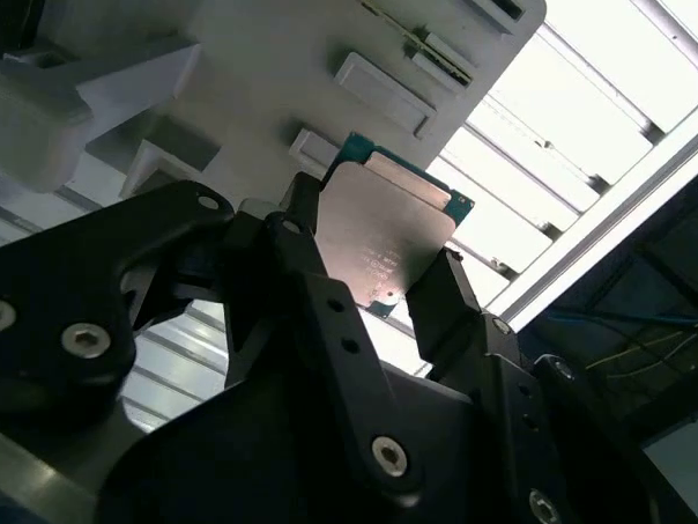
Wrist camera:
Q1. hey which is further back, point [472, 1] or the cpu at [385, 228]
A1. point [472, 1]

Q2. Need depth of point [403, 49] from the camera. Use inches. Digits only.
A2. 9.4

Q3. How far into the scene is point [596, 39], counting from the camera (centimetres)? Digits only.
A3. 24.4

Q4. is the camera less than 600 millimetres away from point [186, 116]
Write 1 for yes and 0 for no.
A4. 1

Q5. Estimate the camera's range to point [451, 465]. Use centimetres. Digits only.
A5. 7.3

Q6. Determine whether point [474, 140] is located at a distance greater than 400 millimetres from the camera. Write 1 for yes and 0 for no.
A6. 0

